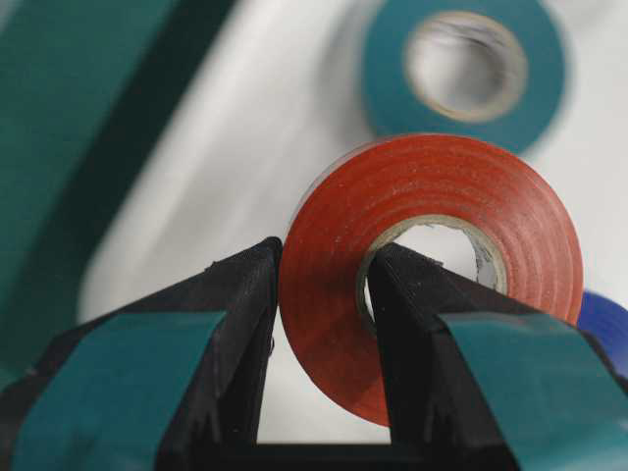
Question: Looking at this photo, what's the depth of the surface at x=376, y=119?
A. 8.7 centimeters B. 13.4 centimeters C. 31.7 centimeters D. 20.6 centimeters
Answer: D. 20.6 centimeters

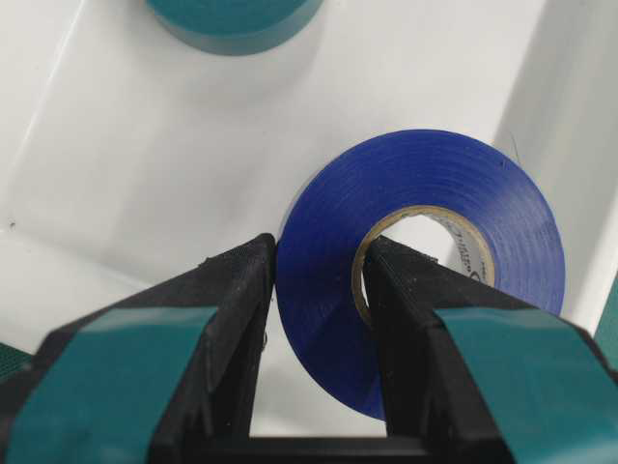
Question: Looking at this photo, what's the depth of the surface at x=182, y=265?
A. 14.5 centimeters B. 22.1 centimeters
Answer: B. 22.1 centimeters

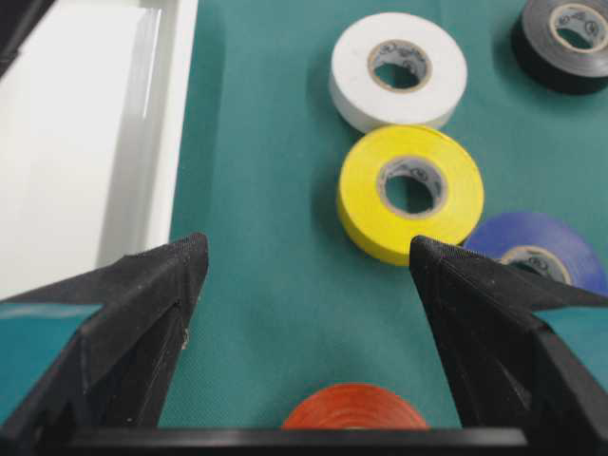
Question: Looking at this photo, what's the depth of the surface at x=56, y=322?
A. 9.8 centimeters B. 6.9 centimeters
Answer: A. 9.8 centimeters

